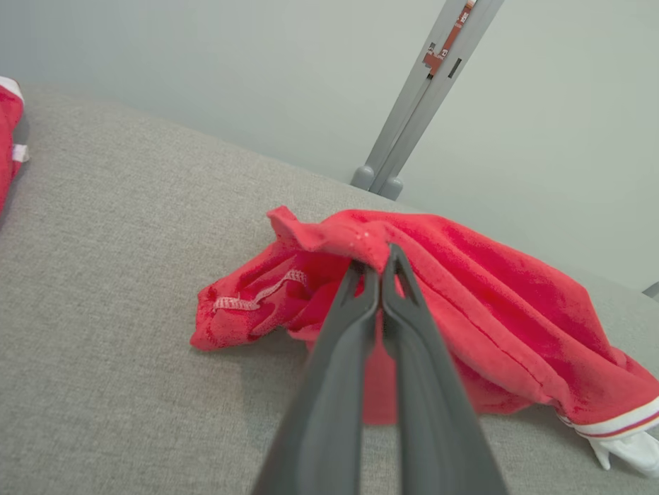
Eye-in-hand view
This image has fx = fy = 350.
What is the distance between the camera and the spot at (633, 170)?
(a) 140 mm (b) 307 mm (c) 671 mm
c

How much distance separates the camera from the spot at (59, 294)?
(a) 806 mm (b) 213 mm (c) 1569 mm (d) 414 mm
b

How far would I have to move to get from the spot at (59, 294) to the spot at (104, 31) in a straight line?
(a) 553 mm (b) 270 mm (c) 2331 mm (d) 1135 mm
a

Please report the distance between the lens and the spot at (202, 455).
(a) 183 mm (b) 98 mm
a

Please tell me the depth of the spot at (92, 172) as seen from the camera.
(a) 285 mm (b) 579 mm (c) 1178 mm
a

